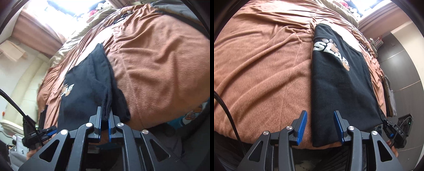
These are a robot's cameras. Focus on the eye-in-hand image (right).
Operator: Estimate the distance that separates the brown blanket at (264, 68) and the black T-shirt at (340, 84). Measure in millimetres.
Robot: It's about 143 millimetres.
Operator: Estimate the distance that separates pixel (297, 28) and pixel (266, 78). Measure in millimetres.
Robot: It's about 192 millimetres.
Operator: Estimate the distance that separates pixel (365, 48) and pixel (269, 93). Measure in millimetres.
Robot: It's about 803 millimetres.
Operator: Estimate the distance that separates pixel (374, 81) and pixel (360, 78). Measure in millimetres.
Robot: It's about 204 millimetres.
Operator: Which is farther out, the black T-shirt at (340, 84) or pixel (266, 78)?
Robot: It would be the black T-shirt at (340, 84).
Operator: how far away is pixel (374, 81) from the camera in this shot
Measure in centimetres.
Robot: The camera is 34.9 centimetres from pixel (374, 81).
